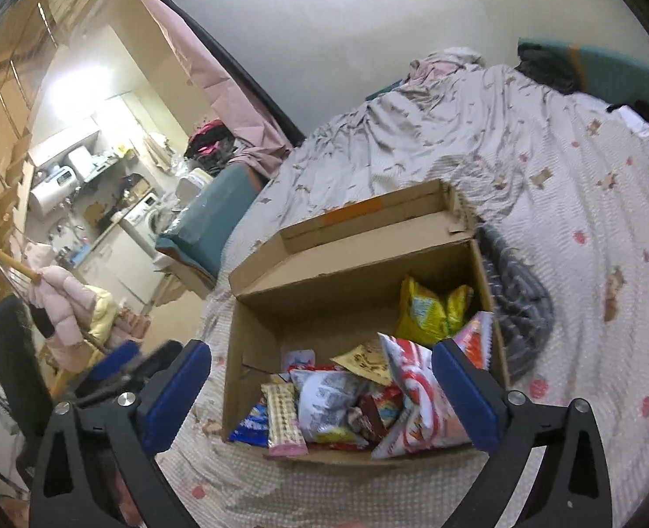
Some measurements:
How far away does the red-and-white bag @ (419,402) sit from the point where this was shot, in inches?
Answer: 6.0 inches.
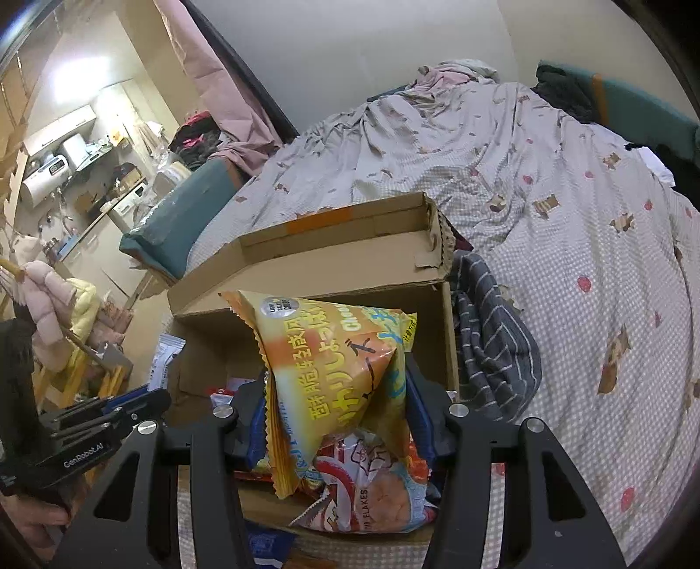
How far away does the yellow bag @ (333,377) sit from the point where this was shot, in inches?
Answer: 3.7 inches.
